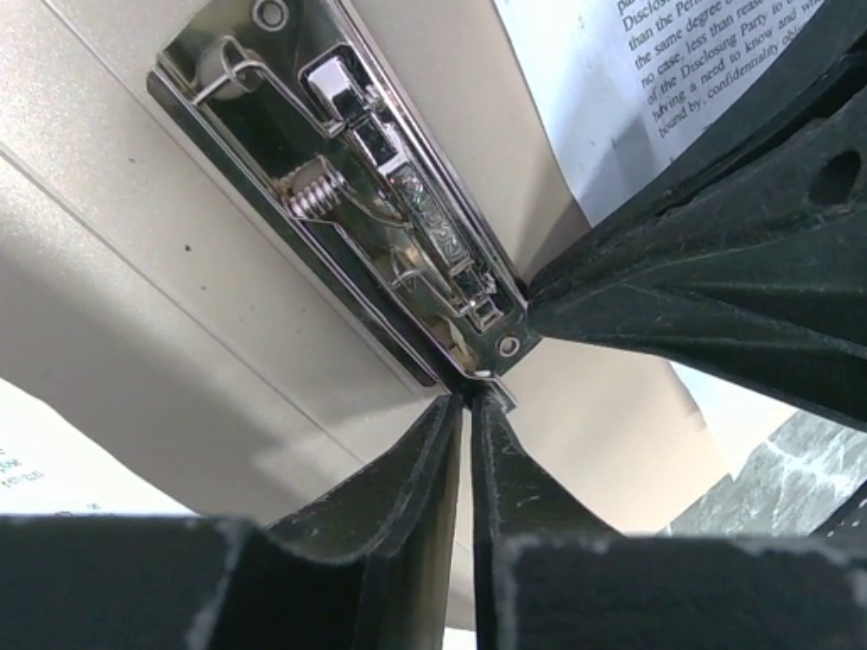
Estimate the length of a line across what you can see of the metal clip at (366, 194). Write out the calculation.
Real span ≈ 3.3 cm
Edge pixels: (289, 242), (439, 150)
Apparent span = √((439 - 289)² + (242 - 150)²) = 176 px
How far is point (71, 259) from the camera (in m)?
0.109
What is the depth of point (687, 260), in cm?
11.4
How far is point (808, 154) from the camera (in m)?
0.094
